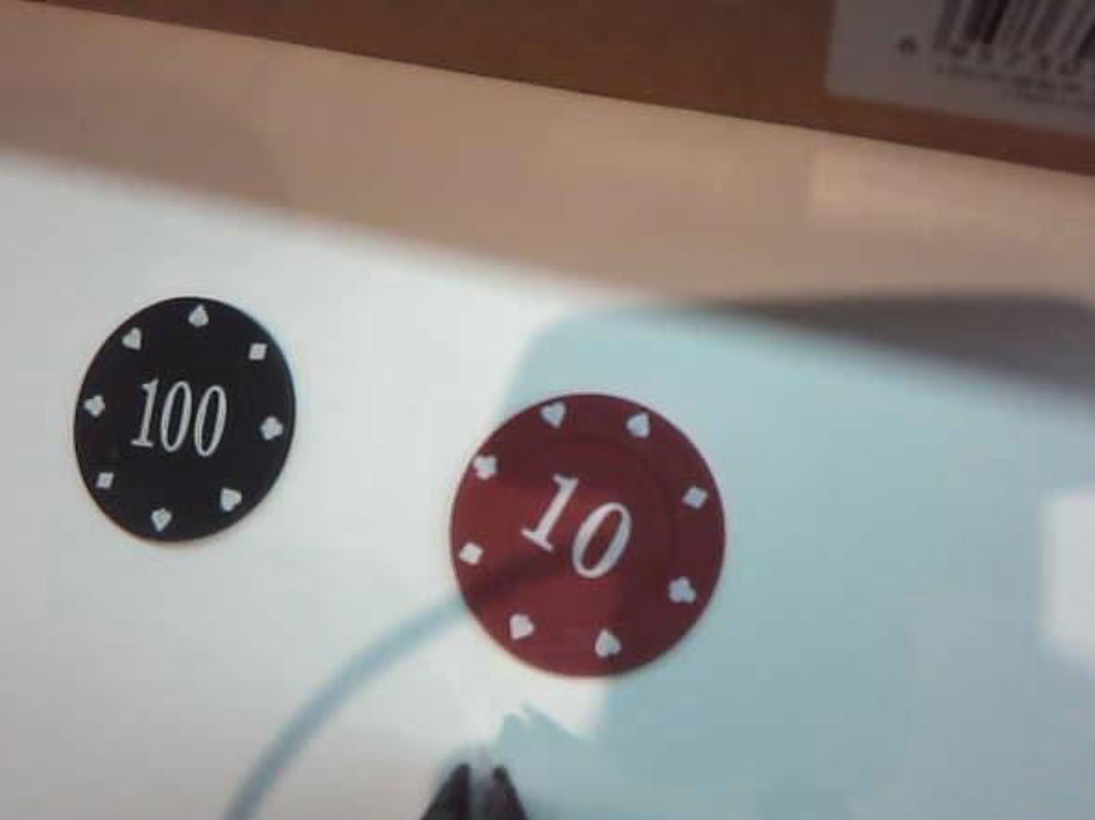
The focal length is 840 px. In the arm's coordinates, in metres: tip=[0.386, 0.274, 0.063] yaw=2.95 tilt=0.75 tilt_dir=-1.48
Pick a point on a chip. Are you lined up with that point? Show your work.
Chip: at (588, 532)
Spot straight below the gripper: (531, 736)
Gap right in the picture ≈ 0.008 m
Gap up in the picture ≈ 0.028 m
Picture right, in the arm's axes = (cos(yaw), sin(yaw)) = (cos(2.95), sin(2.95)) = (-0.982, 0.190)
Picture up, in the arm's axes = (-sin(yaw), cos(yaw)) = (-0.190, -0.982)
Move = gap right × picture right + gap up × picture up = 0.008 × (-0.982, 0.190) + 0.028 × (-0.190, -0.982) = (-0.013, -0.026) m
Goal = tip + move = (0.386, 0.274) + (-0.013, -0.026) = (0.373, 0.248) m
Distance to move = √((-0.013)² + (-0.026)²) = 0.029 m
Lined up (within 0.02 m)? 0.029 ≥ 0.02, so no
